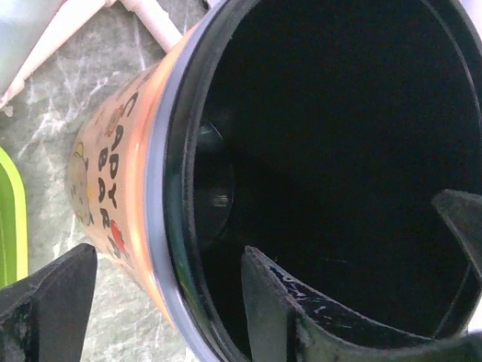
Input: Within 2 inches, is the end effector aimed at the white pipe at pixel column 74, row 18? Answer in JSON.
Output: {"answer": false}
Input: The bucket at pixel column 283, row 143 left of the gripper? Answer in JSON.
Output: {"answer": false}
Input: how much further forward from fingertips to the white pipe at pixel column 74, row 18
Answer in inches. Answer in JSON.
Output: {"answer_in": 11.8}
